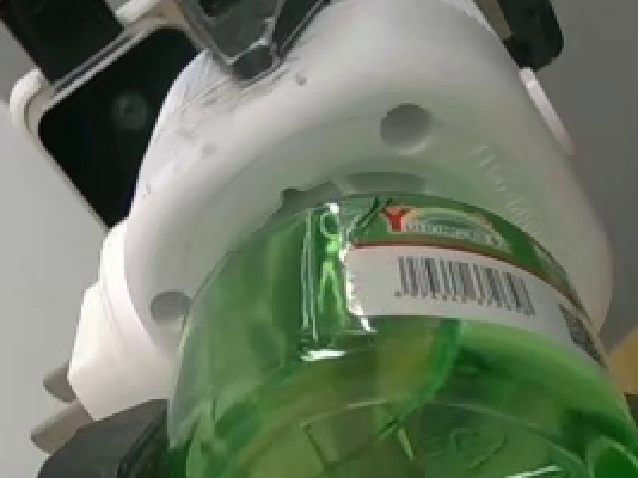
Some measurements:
Report the depth value at the point at column 600, row 290. Use inches. Round it.
Maybe 5 inches.
Report the depth value at the point at column 457, row 146. Use inches. Round it.
Maybe 4 inches.
Report the depth value at the point at column 409, row 68. Use inches. Round it.
Maybe 4 inches.
Report the depth value at the point at column 452, row 247. Use inches. Round it.
Maybe 3 inches.
